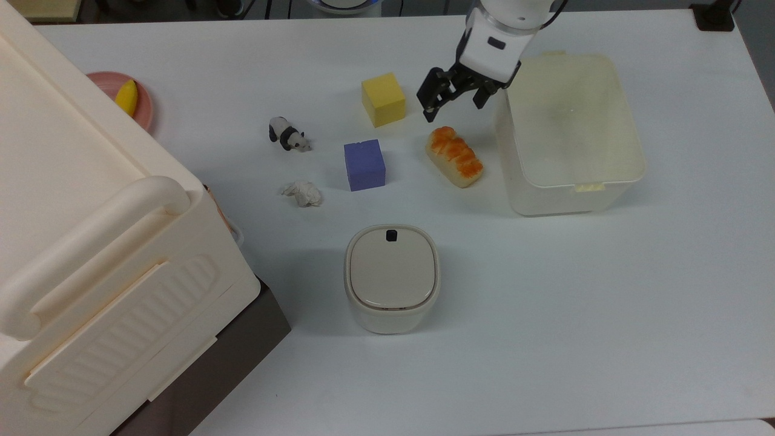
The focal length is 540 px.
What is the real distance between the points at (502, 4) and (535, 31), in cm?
6.0
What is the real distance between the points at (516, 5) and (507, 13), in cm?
1.3
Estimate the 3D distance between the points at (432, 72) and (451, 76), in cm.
2.9
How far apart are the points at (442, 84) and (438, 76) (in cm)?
1.4
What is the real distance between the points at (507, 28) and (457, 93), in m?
0.142
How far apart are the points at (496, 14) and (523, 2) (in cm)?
3.6
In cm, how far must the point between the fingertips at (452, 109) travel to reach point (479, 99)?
4.6
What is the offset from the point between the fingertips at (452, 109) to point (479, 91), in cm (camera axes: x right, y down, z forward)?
4.2, -2.8, -0.2
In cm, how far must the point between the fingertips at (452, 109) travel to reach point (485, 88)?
5.9
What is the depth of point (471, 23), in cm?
64.9
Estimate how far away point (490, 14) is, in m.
0.630
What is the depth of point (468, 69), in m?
0.714
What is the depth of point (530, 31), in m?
0.642
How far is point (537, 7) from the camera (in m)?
0.609
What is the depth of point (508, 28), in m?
0.631
